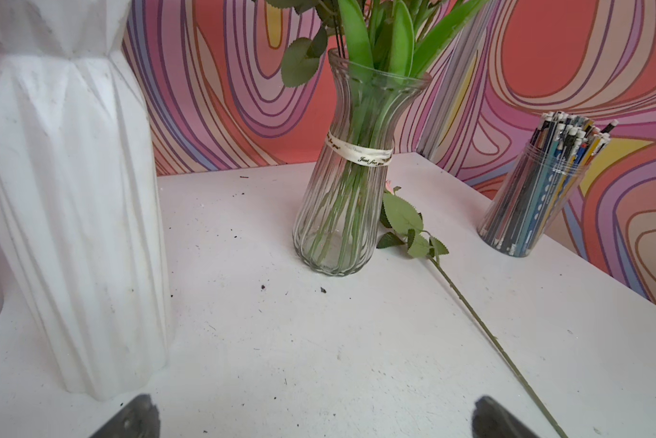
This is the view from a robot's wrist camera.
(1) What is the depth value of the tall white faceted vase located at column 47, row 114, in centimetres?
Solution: 12.7
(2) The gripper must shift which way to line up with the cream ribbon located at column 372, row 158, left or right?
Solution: right
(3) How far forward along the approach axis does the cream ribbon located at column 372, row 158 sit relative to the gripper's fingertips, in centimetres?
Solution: 24.5
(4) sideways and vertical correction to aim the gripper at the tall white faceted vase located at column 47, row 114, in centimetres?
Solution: 10.4 to the left, then 7.0 up
